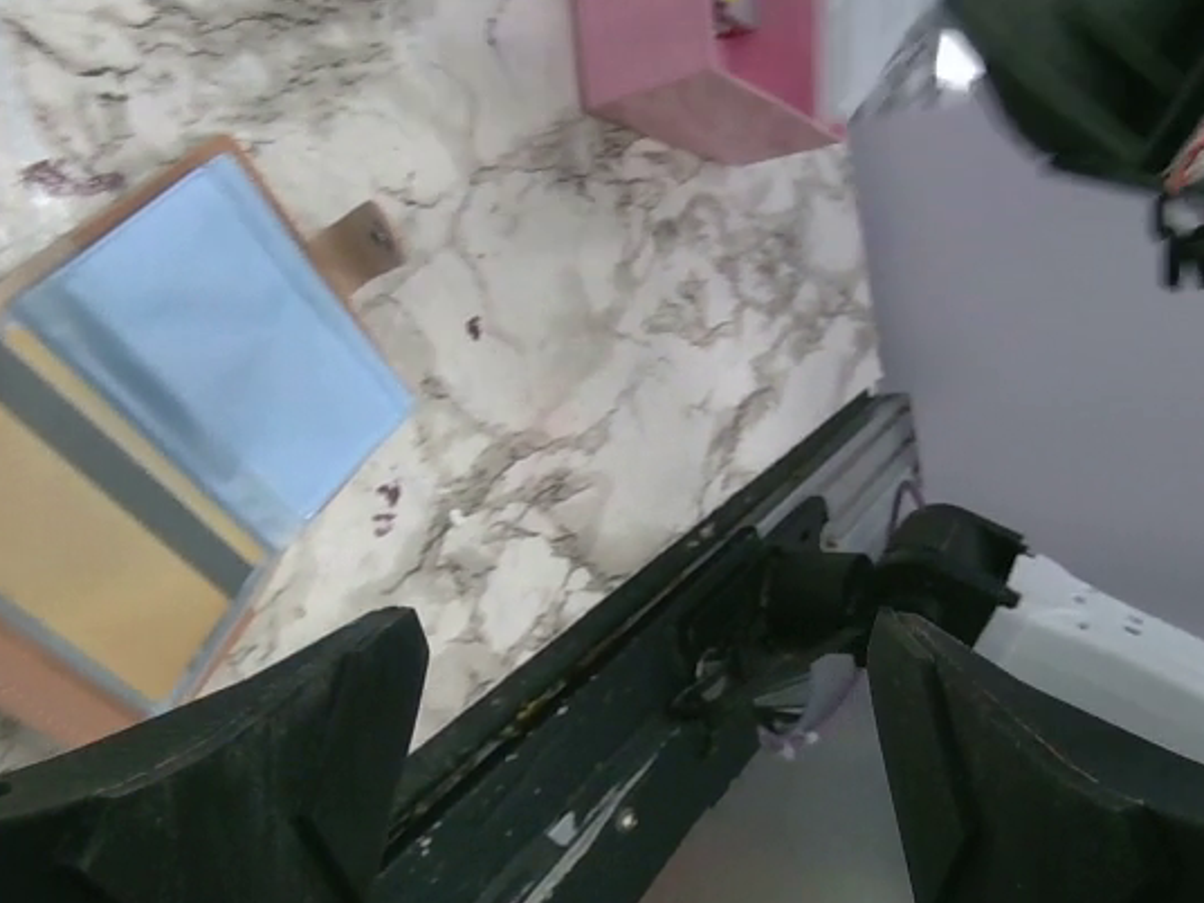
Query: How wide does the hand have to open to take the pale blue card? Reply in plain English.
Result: Measured across, the pale blue card comes to 95 millimetres.
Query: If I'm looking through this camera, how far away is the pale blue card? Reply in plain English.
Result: The estimated depth of the pale blue card from the camera is 244 millimetres.
